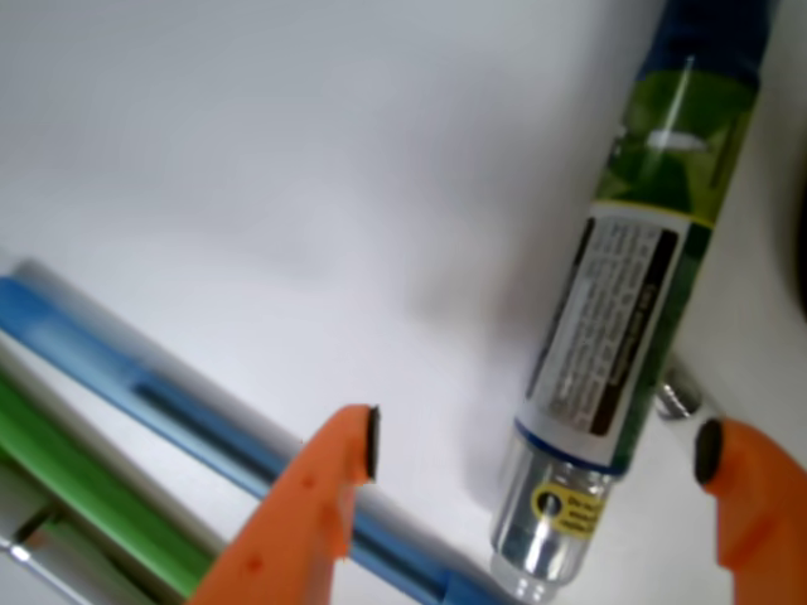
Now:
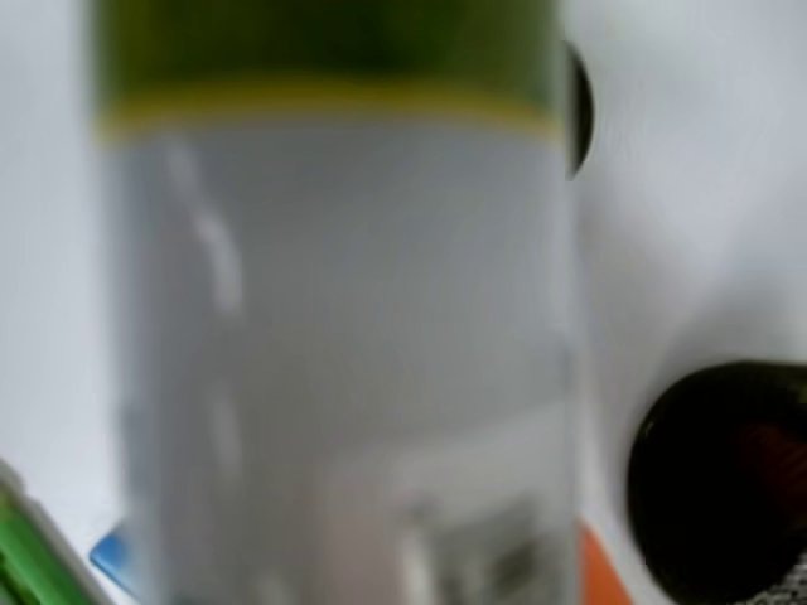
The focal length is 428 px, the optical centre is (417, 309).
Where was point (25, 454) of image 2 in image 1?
out of view
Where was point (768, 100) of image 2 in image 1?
out of view
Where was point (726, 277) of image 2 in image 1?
out of view
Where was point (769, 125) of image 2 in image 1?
out of view
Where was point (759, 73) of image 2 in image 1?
out of view
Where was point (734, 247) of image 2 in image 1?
out of view
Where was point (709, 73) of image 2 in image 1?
out of view
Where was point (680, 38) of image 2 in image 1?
out of view
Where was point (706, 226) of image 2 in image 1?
out of view
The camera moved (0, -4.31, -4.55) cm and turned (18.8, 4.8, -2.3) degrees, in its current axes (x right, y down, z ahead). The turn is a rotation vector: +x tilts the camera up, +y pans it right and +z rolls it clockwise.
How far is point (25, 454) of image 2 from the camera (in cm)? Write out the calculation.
In image 1: out of view, so can't triangulate
Depth by eye ≈ 11.5 cm
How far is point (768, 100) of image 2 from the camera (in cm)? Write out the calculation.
In image 1: out of view, so can't triangulate
Depth by eye ≈ 15.7 cm
